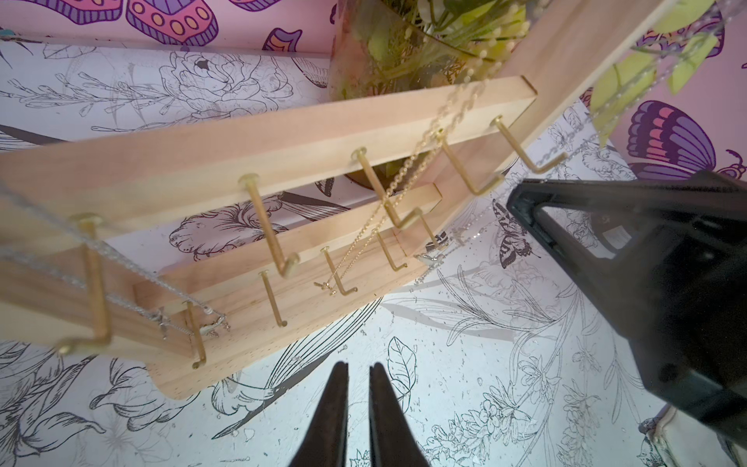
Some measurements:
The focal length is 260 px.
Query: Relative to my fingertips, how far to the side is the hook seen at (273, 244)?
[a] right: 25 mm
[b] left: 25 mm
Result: b
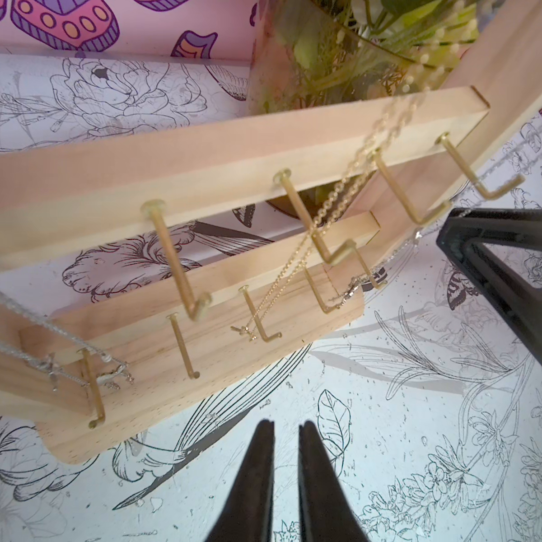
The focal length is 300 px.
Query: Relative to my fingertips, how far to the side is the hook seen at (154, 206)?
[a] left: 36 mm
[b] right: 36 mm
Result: a
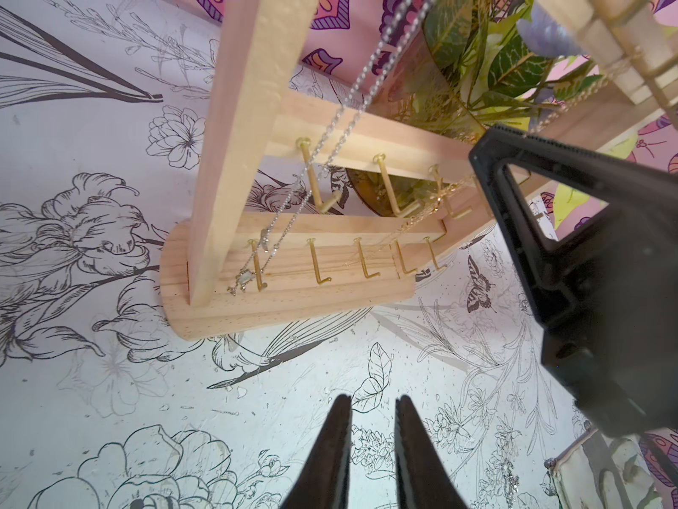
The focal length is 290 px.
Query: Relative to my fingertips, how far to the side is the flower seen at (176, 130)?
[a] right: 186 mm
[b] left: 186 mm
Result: b
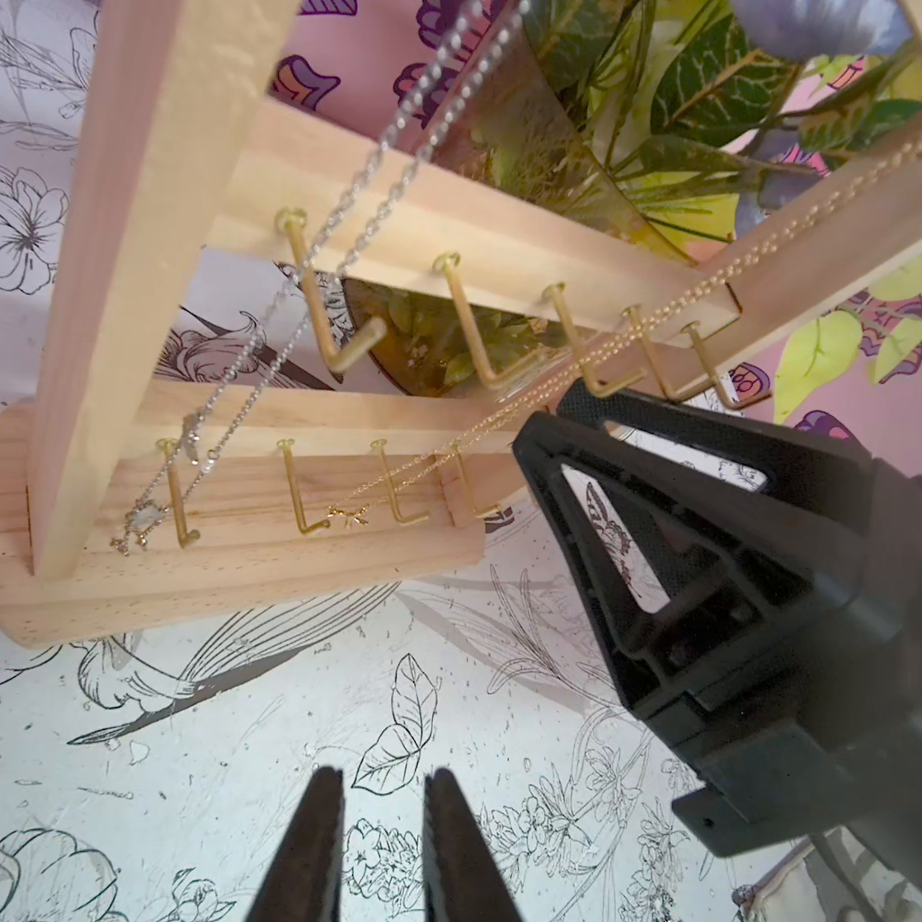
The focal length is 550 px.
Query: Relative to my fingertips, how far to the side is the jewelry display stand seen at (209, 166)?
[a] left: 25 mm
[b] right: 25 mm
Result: a
